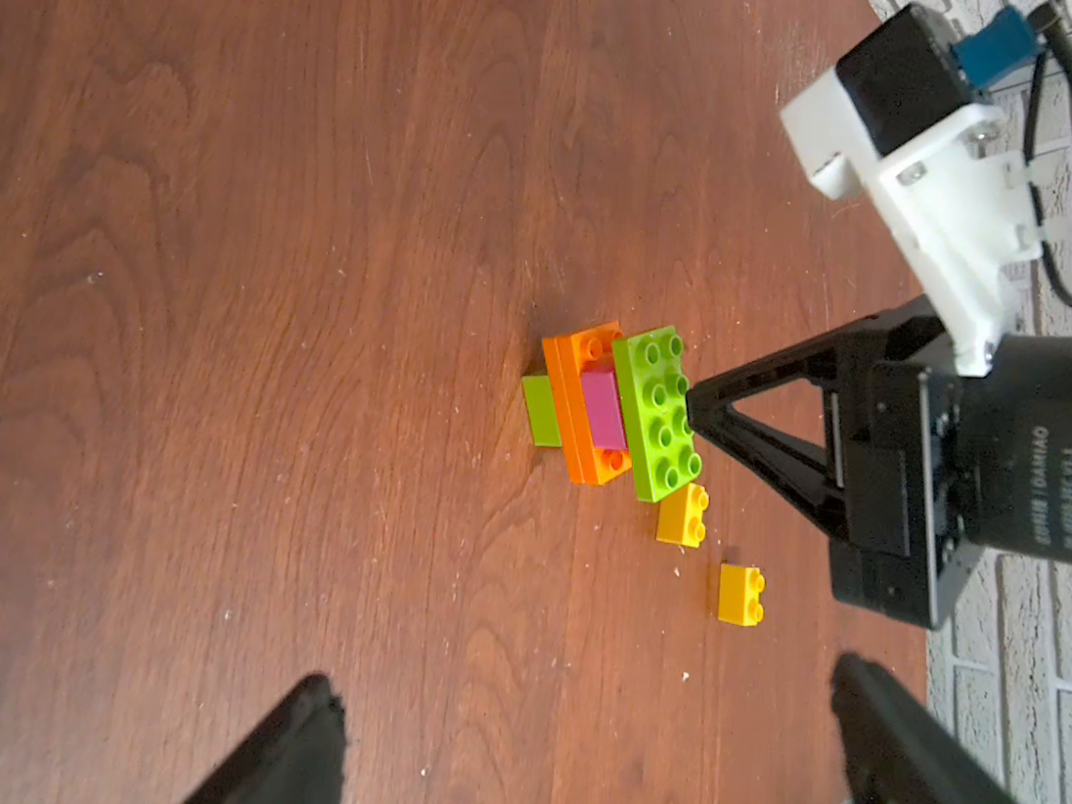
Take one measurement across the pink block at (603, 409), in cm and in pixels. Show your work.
Real size ≈ 3.3 cm
Edge pixels: (597, 370), (610, 449)
Size in pixels = sqrt((610 - 597)^2 + (449 - 370)^2) = 80 px
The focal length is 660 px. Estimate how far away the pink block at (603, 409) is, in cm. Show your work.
Distance = focal length * real size / size in pixels = 660 * 3.3 / 80 = 27.2 cm
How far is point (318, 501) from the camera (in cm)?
24.1
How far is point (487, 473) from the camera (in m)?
0.29
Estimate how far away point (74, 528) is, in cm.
19.2
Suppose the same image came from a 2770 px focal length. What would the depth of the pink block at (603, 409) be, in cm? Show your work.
Distance = focal length * real size / size in pixels = 2770 * 3.3 / 80 = 114.3 cm
